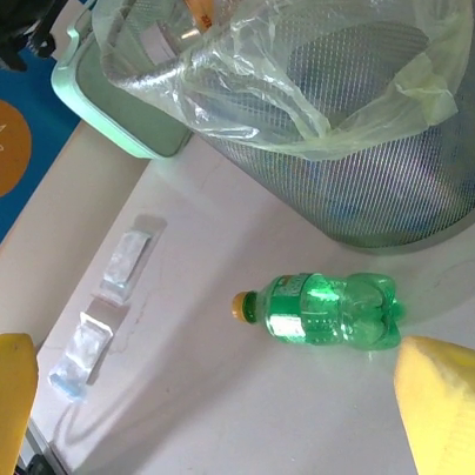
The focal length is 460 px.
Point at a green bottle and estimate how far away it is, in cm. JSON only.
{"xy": [314, 309], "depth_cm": 38.6}
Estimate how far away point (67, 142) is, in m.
0.796
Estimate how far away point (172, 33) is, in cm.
32.6
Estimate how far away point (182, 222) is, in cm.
66.8
